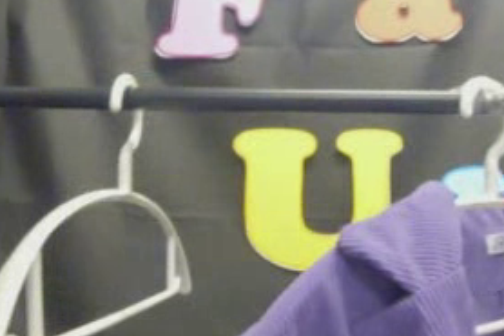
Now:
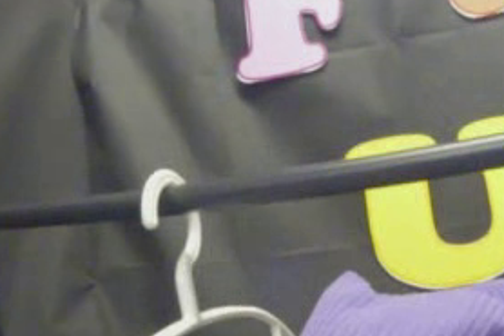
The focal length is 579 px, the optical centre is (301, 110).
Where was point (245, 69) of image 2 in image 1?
[164, 45]
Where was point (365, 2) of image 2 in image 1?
[282, 8]
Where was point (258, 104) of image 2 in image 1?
[165, 77]
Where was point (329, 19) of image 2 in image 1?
[247, 16]
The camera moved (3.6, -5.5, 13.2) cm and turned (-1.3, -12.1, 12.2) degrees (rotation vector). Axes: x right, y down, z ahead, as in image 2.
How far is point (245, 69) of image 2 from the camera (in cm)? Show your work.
Same point in image 1: (164, 45)
Lens distortion: too large to triangulate
Depth ≈ 108.2 cm
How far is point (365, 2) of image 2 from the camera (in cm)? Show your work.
Same point in image 1: (282, 8)
Lens distortion: too large to triangulate
Depth ≈ 108.9 cm
